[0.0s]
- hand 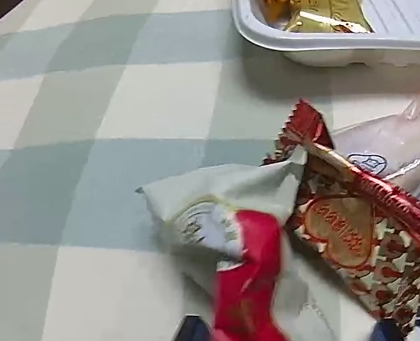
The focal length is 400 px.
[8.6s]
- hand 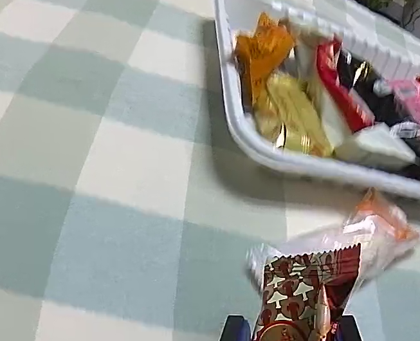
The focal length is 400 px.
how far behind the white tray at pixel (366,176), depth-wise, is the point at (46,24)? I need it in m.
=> 0.049
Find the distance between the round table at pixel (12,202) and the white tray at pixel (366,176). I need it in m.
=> 0.188
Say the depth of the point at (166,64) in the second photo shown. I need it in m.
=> 0.275
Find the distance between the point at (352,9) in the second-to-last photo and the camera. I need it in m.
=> 0.195
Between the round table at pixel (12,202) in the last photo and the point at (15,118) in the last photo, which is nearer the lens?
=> round table at pixel (12,202) in the last photo
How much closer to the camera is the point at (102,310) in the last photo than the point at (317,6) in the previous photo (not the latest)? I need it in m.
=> 0.047
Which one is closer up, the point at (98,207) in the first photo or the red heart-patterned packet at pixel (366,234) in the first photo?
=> red heart-patterned packet at pixel (366,234) in the first photo
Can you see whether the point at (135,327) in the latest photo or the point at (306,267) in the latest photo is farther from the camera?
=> point at (135,327) in the latest photo
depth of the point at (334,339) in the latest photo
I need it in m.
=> 0.099
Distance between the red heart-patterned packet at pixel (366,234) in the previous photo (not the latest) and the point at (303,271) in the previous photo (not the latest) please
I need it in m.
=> 0.029
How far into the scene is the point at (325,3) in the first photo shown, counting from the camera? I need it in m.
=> 0.200
